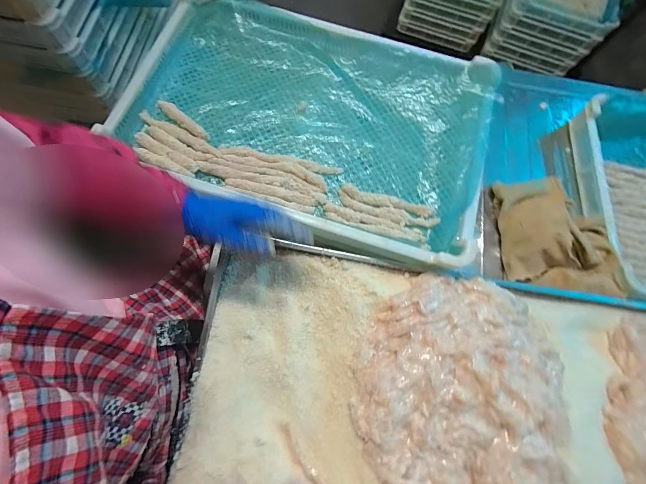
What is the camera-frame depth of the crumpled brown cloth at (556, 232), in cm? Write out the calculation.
Opposite edges: (500, 259), (618, 259)
Actual size across the line of sight ≈ 20.0 cm
Apparent size = 618 − 500 = 118 px
Focal length ≈ 310 px
Distance from the camera = focal length × actual size ÷ apparent size = 310 × 20.0 ÷ 118 = 52.5 cm
